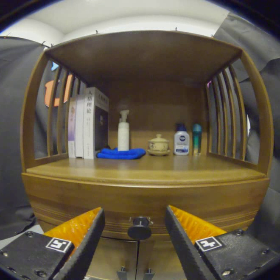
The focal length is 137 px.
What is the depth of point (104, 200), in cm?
22.4
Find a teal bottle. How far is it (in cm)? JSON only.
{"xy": [197, 138], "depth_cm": 50.9}
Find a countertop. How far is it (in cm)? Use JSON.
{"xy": [145, 170], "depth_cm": 29.2}
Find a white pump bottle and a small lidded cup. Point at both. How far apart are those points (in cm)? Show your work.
White pump bottle: pixel (124, 133), depth ≈ 51.8 cm
Small lidded cup: pixel (158, 145), depth ≈ 47.4 cm
Gap in the image plane ≈ 13.7 cm
Depth gap = 51.8 - 47.4 = 4.4 cm
Distance = sqrt(gap in the image plane^2 + depth gap^2) = sqrt(13.7^2 + 4.4^2) = 14.4 cm
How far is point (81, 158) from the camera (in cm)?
41.8
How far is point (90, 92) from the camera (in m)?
0.391
